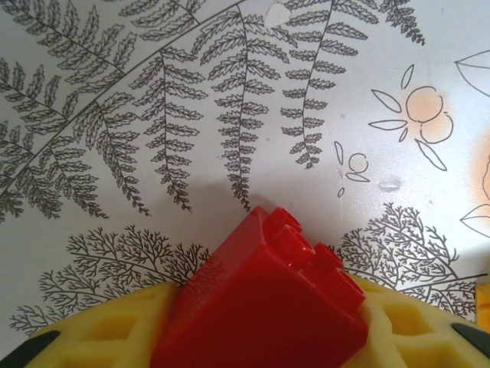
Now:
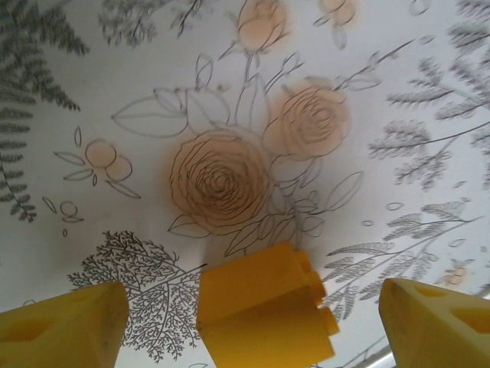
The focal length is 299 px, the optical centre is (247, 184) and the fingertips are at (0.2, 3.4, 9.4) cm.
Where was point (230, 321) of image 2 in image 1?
out of view
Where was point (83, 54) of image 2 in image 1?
out of view
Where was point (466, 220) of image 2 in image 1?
out of view
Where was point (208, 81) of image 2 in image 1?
out of view
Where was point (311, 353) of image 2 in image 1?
out of view
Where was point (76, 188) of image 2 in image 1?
[377, 140]
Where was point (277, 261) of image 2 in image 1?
out of view
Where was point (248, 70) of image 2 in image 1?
out of view
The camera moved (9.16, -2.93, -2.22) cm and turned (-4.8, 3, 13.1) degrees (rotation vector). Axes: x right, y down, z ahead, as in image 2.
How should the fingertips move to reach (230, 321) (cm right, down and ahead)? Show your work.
In image 1: out of view, so can't triangulate
Depth ≈ 9.5 cm
Right of the camera = (x - centre x) * depth / focal length = (230 - 247) * 9.5 / 299 = -0.5 cm
Down from the camera = (y - centre y) * depth / focal length = (321 - 184) * 9.5 / 299 = 4.4 cm
Offset = (right, down, depth) - fingertips = (-0.5, 4.4, 9.5) - (0.2, 3.4, 9.4) = (-0.7, 1.0, 0.1) cm
Between the fingers? yes
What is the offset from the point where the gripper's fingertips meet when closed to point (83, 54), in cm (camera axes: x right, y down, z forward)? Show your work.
In image 1: out of view, so can't triangulate
Depth ≈ 9.8 cm
Right of the camera = (x - centre x) * depth / focal length = (83 - 247) * 9.8 / 299 = -5.4 cm
Down from the camera = (y - centre y) * depth / focal length = (54 - 184) * 9.8 / 299 = -4.3 cm
Offset = (right, down, depth) - fingertips = (-5.4, -4.3, 9.8) - (0.2, 3.4, 9.4) = (-5.6, -7.7, 0.4) cm
Between the fingers? no
